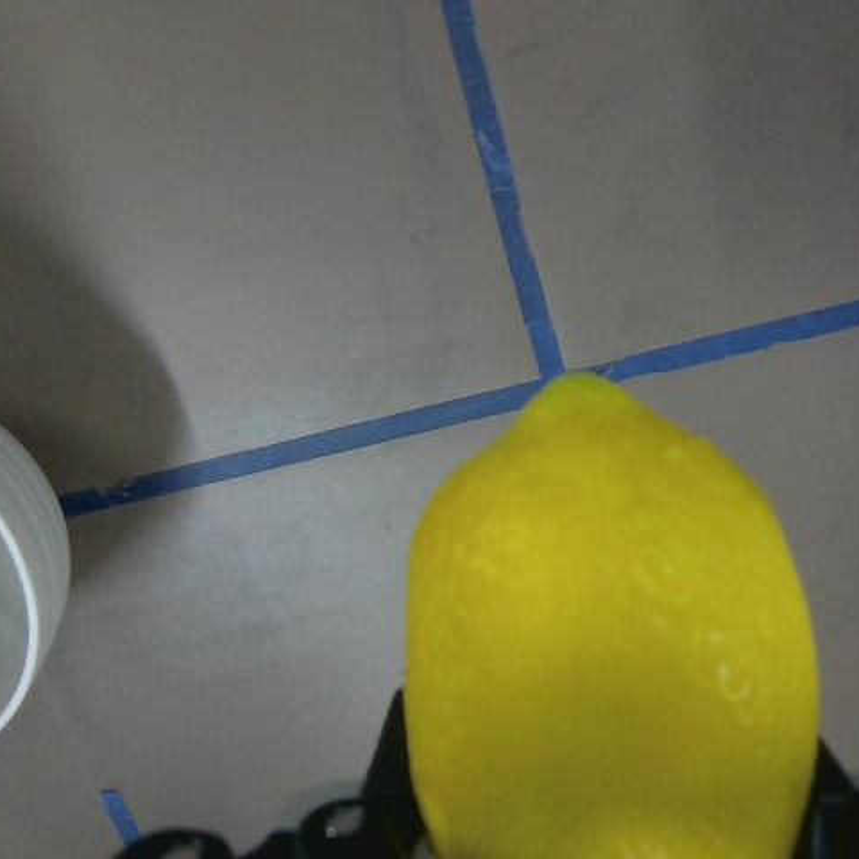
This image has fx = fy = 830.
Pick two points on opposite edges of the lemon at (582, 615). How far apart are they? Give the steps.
True size ~ 6.1 cm
Endpoints: (407, 615), (809, 615)
Size in pixels = 809 - 407 = 402 px
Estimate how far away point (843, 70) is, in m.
0.288
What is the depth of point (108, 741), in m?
0.375
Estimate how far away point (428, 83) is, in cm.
28.9
